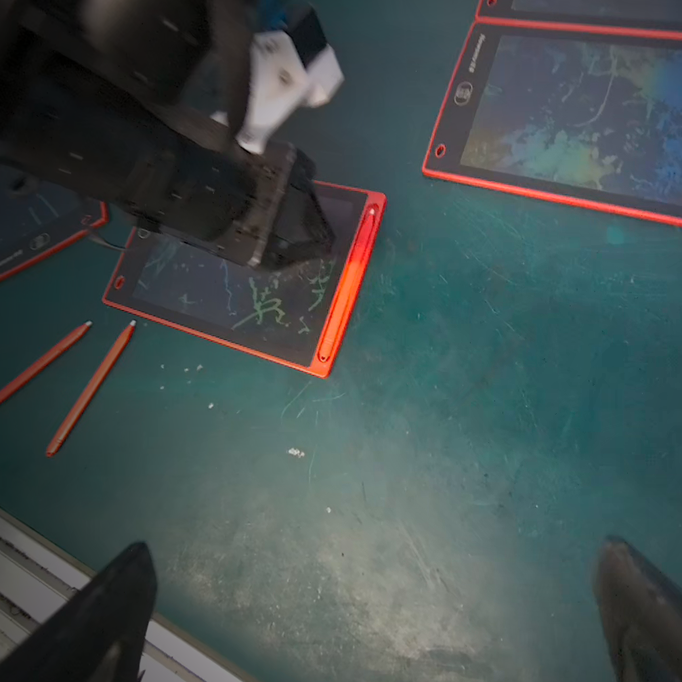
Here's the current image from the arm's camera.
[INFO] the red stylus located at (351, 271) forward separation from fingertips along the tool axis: 272 millimetres
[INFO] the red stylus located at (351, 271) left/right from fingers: left by 16 millimetres
